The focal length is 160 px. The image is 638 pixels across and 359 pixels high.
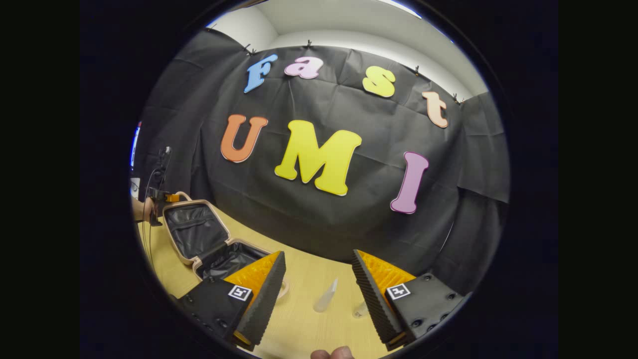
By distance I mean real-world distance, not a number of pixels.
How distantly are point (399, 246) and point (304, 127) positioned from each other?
0.84 metres

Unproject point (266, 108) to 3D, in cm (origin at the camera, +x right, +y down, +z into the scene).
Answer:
(-28.3, -56.7, 80.2)

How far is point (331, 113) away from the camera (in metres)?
0.72

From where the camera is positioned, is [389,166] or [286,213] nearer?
[389,166]

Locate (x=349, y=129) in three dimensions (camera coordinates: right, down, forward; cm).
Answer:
(16.0, -34.8, 70.3)

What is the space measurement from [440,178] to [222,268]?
3.567 feet

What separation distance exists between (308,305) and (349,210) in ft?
1.59

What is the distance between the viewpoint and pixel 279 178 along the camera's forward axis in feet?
2.64

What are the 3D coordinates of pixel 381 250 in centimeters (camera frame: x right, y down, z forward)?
(33.4, 32.0, 73.6)

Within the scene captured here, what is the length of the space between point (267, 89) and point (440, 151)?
1056mm

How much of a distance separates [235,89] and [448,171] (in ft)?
4.84

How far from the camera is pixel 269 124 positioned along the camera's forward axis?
0.81m

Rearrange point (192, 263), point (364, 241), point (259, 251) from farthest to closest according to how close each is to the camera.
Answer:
point (364, 241), point (259, 251), point (192, 263)

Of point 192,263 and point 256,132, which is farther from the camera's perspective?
point 256,132

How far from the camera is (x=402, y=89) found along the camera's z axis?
62.0 cm

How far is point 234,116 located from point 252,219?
0.75 meters

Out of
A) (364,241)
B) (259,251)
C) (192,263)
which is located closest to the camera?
(192,263)

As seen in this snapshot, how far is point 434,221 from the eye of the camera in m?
0.68

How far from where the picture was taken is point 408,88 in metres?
0.61

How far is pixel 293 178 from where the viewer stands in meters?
0.79

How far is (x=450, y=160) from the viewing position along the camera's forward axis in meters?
0.64

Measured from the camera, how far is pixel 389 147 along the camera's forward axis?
66.7cm

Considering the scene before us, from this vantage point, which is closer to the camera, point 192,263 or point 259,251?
point 192,263
